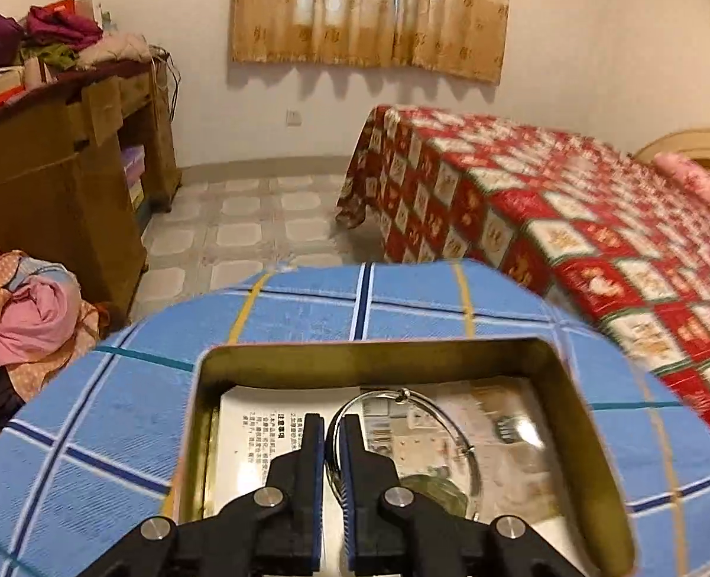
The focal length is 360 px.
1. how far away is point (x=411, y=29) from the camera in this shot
~1564 mm
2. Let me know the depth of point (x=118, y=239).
~986 mm
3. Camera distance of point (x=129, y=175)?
~1138 mm
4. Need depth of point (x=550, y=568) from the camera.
~49 mm
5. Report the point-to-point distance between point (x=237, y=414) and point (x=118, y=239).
~1085 mm
